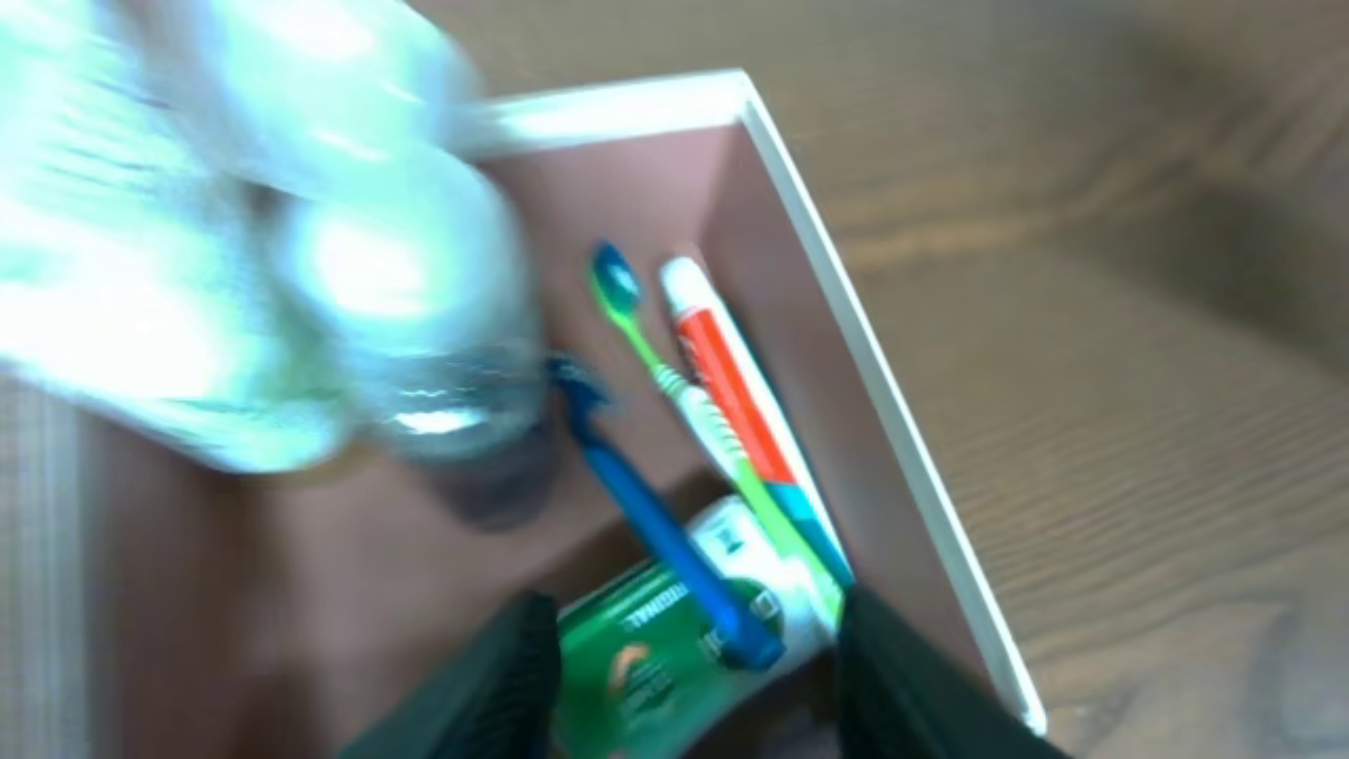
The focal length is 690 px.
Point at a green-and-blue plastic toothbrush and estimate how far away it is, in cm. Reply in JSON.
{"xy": [616, 285], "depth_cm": 26.6}
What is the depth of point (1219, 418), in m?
0.296
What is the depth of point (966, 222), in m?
0.317
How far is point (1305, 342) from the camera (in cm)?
31.8
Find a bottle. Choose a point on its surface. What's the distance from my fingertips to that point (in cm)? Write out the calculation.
Where the fingertips would meet: at (673, 623), depth ≈ 9.5 cm
Bottle: at (401, 254), depth ≈ 12.5 cm
Forward = object depth - fingertip depth = 12.5 - 9.5 = 3.0 cm
Right of the fingertips ≈ -5.0 cm
Down from the fingertips ≈ -5.7 cm
Distance = √(forward² + right² + down²) = √(3.0² + (-5.0)² + (-5.7)²) = 8.2 cm
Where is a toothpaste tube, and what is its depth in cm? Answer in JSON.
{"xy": [709, 336], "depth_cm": 25.1}
